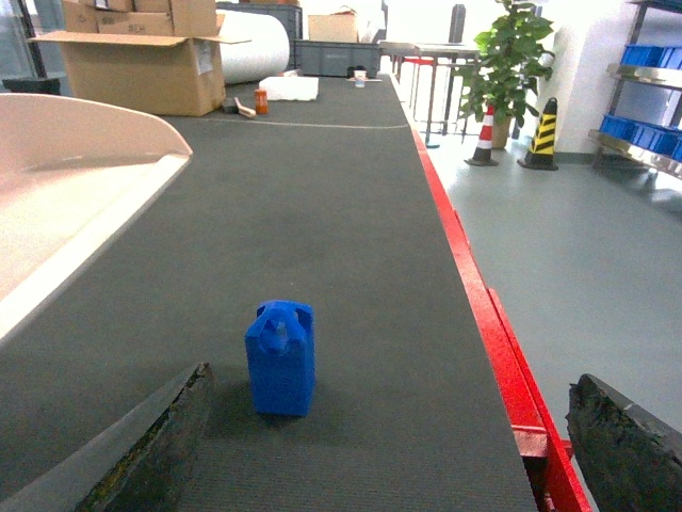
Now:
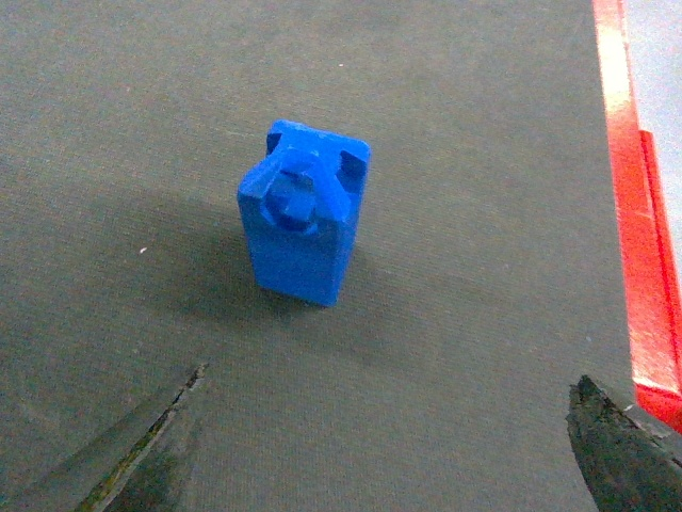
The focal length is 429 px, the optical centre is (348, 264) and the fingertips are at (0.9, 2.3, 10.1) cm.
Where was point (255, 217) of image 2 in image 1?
[255, 349]
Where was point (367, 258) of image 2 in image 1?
[325, 385]
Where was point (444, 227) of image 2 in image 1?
[372, 360]
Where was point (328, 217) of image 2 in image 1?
[295, 339]
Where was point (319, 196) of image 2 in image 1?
[288, 330]
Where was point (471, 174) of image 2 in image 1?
[384, 328]
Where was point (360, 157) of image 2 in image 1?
[308, 312]
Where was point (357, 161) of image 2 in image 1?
[306, 314]
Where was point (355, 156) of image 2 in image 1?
[305, 311]
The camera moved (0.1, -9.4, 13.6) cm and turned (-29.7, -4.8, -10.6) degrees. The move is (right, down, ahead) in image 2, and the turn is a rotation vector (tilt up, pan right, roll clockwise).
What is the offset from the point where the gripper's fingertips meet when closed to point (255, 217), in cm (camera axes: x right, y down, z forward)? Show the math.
Same point in image 1: (255, 349)
Lens distortion: small
Without the rotation = (255, 349) rotated by (29.7, 4.8, 10.6) degrees = (296, 106)
Shift in y = 106 - 217 = -111 px
Pixels from centre = 106 - 264 = -158 px
Depth = (focal length × move down - pixels from centre × move ahead) / shift = (429 × (-9.4) - (-158) × 13.6) / (-111) = (-4032.6 - (-2148.8)) / (-111) = -1883.8 / (-111) = 17.0 cm
Right of the camera = (x - centre x) × depth / focal length = (255 - 348) × 17.0 / 429 = -3.7 cm
Down from the camera = (y - centre y) × depth / focal length = (217 - 264) × 17.0 / 429 = -1.9 cm
Offset = (right, down, depth) - fingertips = (-3.7, -1.9, 17.0) - (0.9, 2.3, 10.1) = (-4.6, -4.2, 6.9) cm
Between the fingers? no
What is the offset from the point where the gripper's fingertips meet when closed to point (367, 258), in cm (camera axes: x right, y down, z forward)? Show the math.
Same point in image 1: (325, 385)
Lens distortion: small
Without the rotation = (325, 385) rotated by (29.7, 4.8, 10.6) degrees = (361, 156)
Shift in y = 156 - 258 = -102 px
Pixels from centre = 156 - 264 = -108 px
Depth = (focal length × move down - pixels from centre × move ahead) / shift = (429 × (-9.4) - (-108) × 13.6) / (-102) = (-4032.6 - (-1468.8)) / (-102) = -2563.8 / (-102) = 25.1 cm
Right of the camera = (x - centre x) × depth / focal length = (367 - 348) × 25.1 / 429 = 1.1 cm
Down from the camera = (y - centre y) × depth / focal length = (258 - 264) × 25.1 / 429 = -0.4 cm
Offset = (right, down, depth) - fingertips = (1.1, -0.4, 25.1) - (0.9, 2.3, 10.1) = (0.2, -2.7, 15.0) cm
Between the fingers? no
